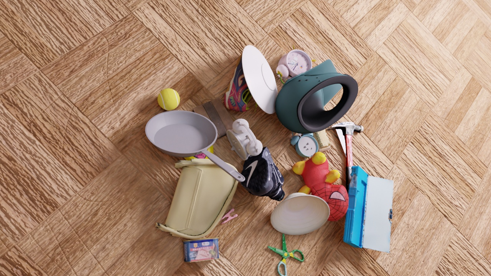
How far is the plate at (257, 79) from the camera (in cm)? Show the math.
Edge pixels: (248, 45), (271, 114)
Real size across the line of sight ≈ 23.1 cm
Apparent size = √((271 - 248)² + (114 - 45)²) = 73 px
Focal length ≈ 350 px
Distance = focal length · real size / apparent size = 350 · 23.1 / 73 = 110.8 cm
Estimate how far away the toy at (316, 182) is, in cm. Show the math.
Edge pixels: (299, 161), (344, 215)
Real size across the line of sight ≈ 22.2 cm
Apparent size = √((344 - 299)² + (215 - 161)²) = 70 px
Distance = focal length · real size / apparent size = 350 · 22.2 / 70 = 111.0 cm
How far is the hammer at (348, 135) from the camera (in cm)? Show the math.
Edge pixels: (328, 127), (348, 190)
Real size across the line of sight ≈ 22.5 cm
Apparent size = √((348 - 328)² + (190 - 127)²) = 66 px
Distance = focal length · real size / apparent size = 350 · 22.5 / 66 = 119.3 cm
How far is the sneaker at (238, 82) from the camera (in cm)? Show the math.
Edge pixels: (241, 59), (225, 106)
Real size across the line of sight ≈ 16.3 cm
Apparent size = √((241 - 225)² + (106 - 59)²) = 50 px
Distance = focal length · real size / apparent size = 350 · 16.3 / 50 = 114.1 cm
